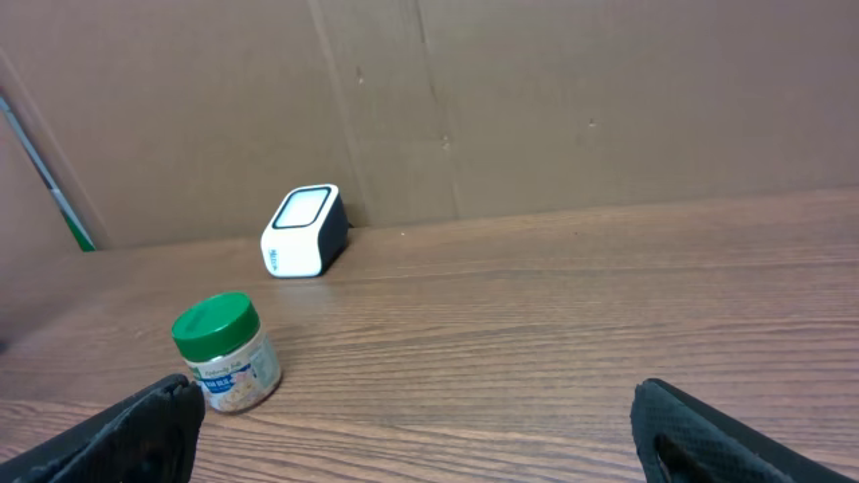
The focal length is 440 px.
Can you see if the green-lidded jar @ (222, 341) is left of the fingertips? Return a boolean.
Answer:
true
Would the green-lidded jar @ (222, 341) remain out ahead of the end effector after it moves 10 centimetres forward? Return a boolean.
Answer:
true
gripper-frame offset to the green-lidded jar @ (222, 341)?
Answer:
16.3 centimetres to the left / 14.6 centimetres down / 20.7 centimetres forward
